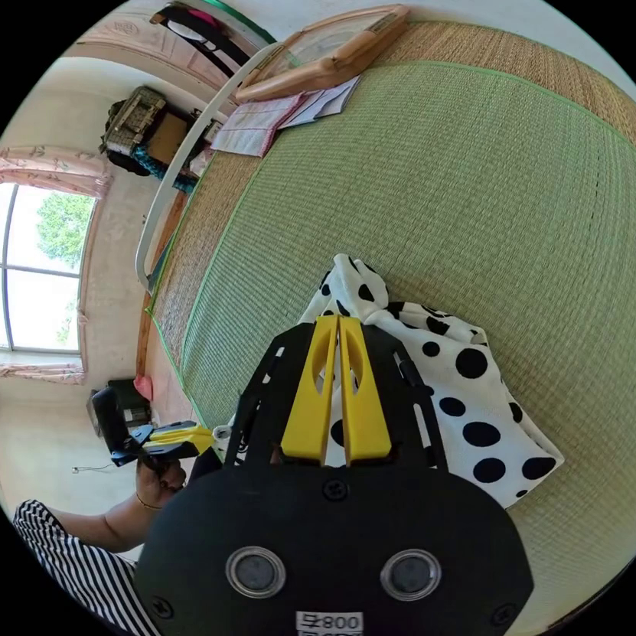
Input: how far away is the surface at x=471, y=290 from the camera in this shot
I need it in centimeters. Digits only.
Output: 15.8
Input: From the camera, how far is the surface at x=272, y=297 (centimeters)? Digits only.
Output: 29.4
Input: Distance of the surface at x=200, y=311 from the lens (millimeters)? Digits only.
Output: 414
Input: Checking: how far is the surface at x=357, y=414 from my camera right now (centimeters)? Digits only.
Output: 6.8
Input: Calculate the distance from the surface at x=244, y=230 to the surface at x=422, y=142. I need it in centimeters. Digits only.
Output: 30.4
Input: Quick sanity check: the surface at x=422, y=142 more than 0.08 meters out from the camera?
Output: Yes
